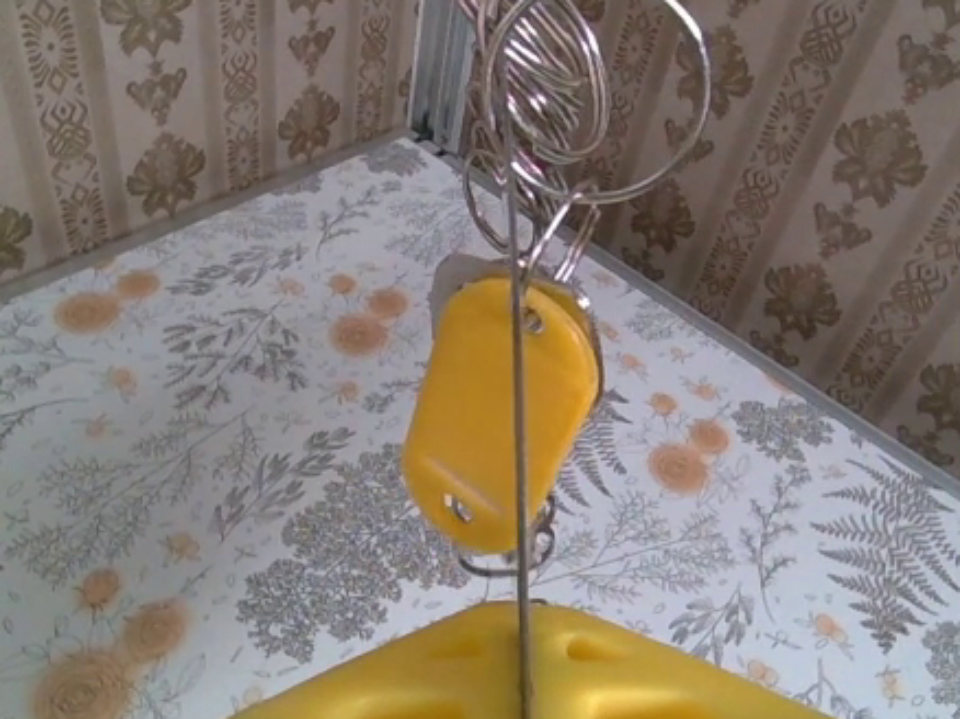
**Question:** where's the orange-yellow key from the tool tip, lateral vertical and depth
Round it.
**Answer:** left: 0.01 meters, up: 0.00 meters, forward: 0.03 meters

